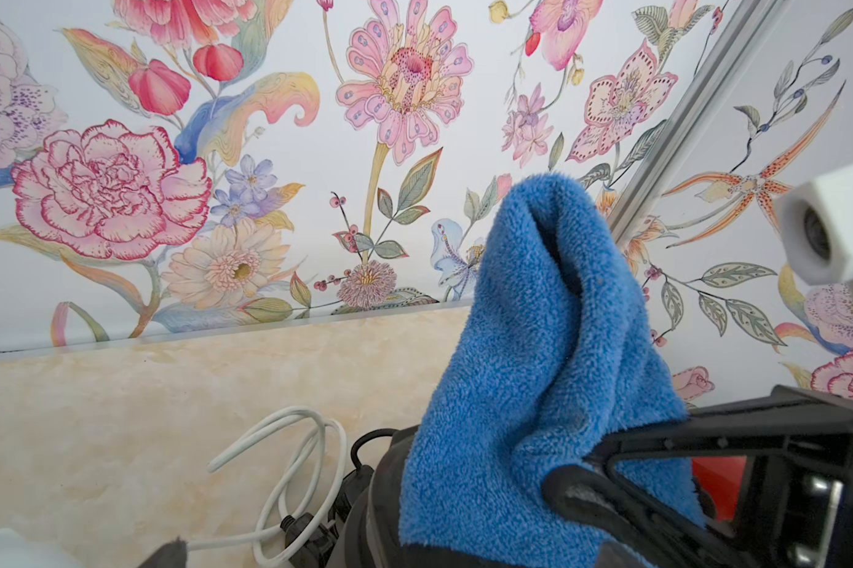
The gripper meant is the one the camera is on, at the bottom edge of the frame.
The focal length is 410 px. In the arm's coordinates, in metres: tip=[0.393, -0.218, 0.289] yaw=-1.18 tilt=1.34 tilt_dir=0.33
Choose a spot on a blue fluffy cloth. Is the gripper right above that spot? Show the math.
Blue fluffy cloth: pixel (542, 382)
Spot straight below the gripper: below the image
Gap right in the image ≈ 0.045 m
Gap up in the image ≈ 0.053 m
Image right, in the arm's axes = (cos(yaw), sin(yaw)) = (cos(-1.18), sin(-1.18)) = (0.381, -0.925)
Image up, in the arm's axes = (-sin(yaw), cos(yaw)) = (0.925, 0.381)
Move = gap right × image right + gap up × image up = 0.045 × (0.381, -0.925) + 0.053 × (0.925, 0.381) = (0.066, -0.021) m
Goal = tip + move = (0.393, -0.218) + (0.066, -0.021) = (0.459, -0.239) m
Distance to move = √(0.066² + (-0.021)²) = 0.069 m
Lined up (within 0.02 m)? 0.069 ≥ 0.02, so no
